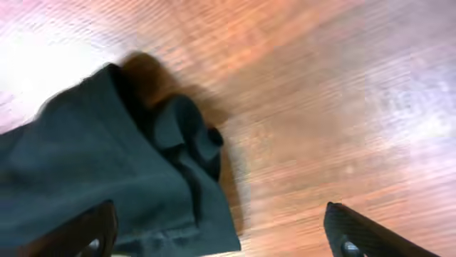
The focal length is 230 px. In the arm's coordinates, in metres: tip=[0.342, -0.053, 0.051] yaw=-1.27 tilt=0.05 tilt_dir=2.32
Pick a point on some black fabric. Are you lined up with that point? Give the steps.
Black fabric: pixel (100, 150)
Where the gripper would land: (230, 139)
Error right in the image ≈ -0.077 m
Error up in the image ≈ 0.000 m
Image right, in the arm's axes = (cos(yaw), sin(yaw)) = (cos(-1.27), sin(-1.27)) = (0.296, -0.955)
Image up, in the arm's axes = (-sin(yaw), cos(yaw)) = (0.955, 0.296)
Move = error right × image right + error up × image up = -0.077 × (0.296, -0.955) + 0.000 × (0.955, 0.296) = (-0.023, 0.074) m
New position = tip + move = (0.342, -0.053) + (-0.023, 0.074) = (0.319, 0.021) m
Distance to move = √((-0.023)² + 0.074²) = 0.077 m
Lined up (within 0.02 m)? 0.077 ≥ 0.02, so no
